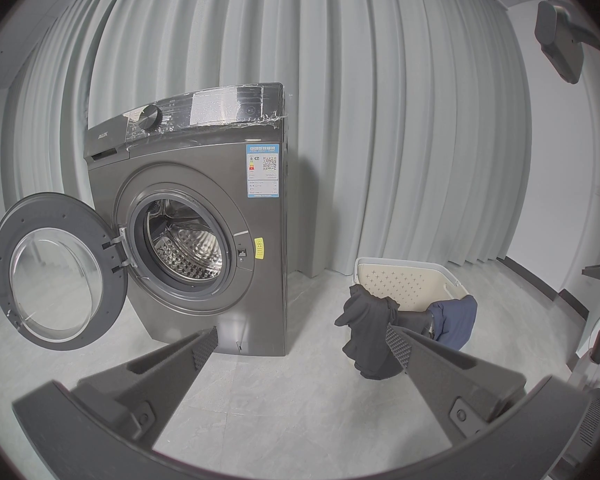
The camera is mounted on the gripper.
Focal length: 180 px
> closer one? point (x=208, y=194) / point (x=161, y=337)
Point (x=208, y=194).
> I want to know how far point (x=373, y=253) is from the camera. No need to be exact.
1091 mm.
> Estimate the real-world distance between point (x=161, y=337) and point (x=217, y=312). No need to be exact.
375 mm.
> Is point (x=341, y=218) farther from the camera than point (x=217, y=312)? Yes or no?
Yes.
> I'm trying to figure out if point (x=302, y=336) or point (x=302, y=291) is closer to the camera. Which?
Point (x=302, y=336).
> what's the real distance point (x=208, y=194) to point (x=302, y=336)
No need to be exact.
664 mm.
